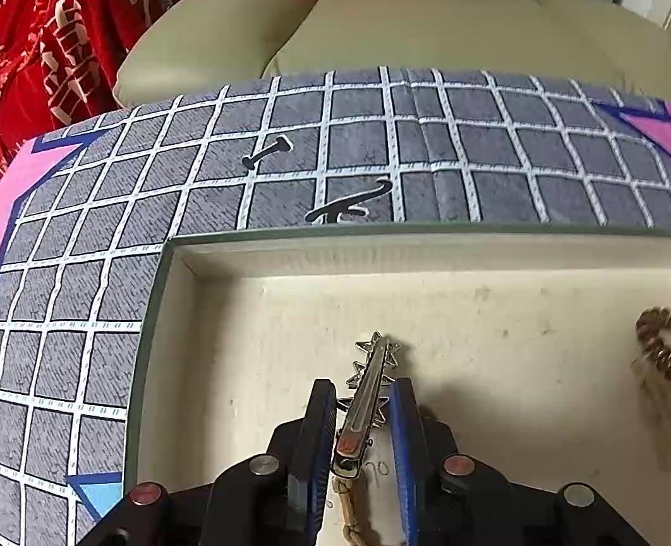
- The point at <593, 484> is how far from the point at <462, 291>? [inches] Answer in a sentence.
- The segment joining the point at <462, 291> and the point at <593, 484> has a length of 4.0 inches.
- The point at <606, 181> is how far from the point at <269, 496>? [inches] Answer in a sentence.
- The segment joining the point at <269, 496> and the point at <606, 181> has a length of 9.4 inches.
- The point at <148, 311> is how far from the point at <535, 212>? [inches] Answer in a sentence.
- The segment joining the point at <535, 212> and the point at <148, 311> has a length of 7.3 inches.
